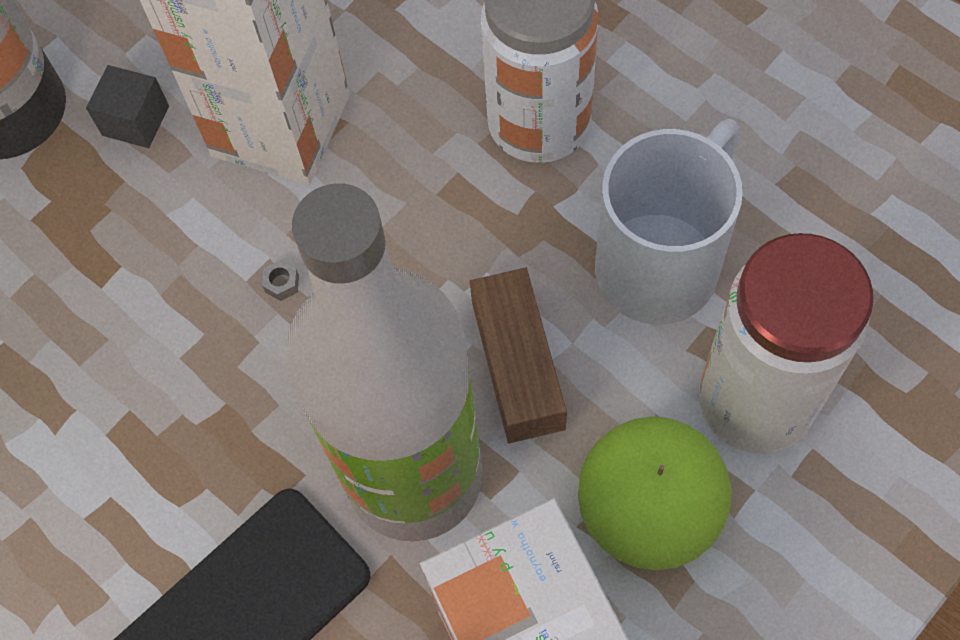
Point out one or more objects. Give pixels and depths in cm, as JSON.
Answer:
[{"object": "jar", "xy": [784, 341], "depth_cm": 57.8}, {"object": "nut", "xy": [275, 272], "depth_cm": 76.1}]

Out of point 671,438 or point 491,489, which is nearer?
point 671,438

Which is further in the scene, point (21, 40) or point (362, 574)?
point (21, 40)

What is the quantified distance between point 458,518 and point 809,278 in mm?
229

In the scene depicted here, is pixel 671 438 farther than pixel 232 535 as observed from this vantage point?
No

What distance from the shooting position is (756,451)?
2.310 ft

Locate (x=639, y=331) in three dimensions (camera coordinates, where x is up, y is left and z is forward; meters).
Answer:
(-0.007, -0.091, 0.743)

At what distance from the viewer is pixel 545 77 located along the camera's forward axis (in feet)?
2.291

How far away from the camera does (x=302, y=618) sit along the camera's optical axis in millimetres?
679

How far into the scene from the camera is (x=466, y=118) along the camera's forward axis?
803 mm

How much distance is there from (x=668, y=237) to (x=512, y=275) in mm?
102

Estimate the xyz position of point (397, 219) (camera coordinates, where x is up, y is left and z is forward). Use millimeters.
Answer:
(60, 49, 778)

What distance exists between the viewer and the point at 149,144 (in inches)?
31.61

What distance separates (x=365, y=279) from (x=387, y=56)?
1.317 feet

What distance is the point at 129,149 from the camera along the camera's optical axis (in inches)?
31.67

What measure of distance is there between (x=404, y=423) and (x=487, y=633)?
98mm

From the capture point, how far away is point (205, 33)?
2.177 ft

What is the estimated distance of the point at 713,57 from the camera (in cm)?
81.3
